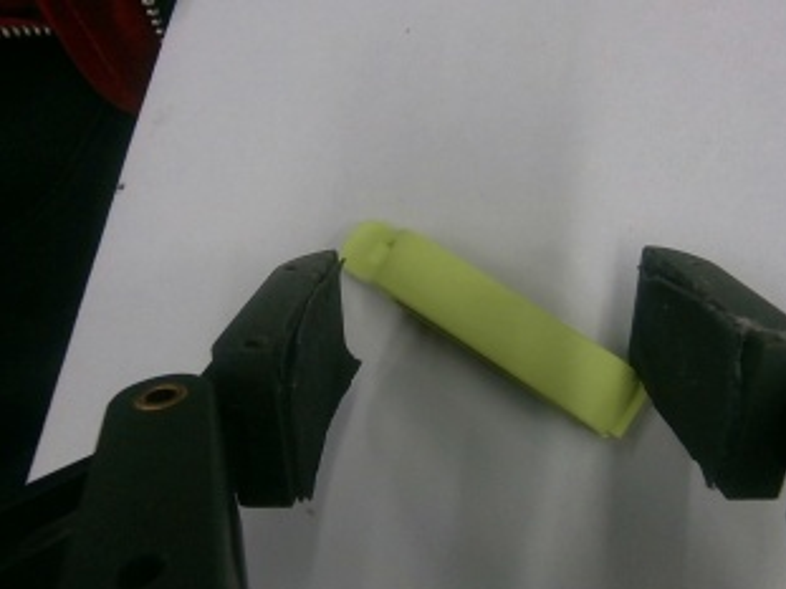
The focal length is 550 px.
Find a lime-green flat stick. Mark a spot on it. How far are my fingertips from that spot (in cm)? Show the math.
Where the fingertips would meet: at (492, 335), depth: about 11.2 cm
Lime-green flat stick: at (496, 329), depth: about 9.9 cm
Forward = object depth - fingertip depth = 9.9 - 11.2 = -1.3 cm
Right of the fingertips: about 0.0 cm
Down from the fingertips: about -0.2 cm
Straight-line distance = sqrt(forward^2 + right^2 + down^2) = sqrt((-1.3)^2 + 0.0^2 + (-0.2)^2) = 1.3 cm
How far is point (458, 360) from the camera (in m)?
0.111
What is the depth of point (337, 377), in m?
0.095
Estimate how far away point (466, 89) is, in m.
0.127
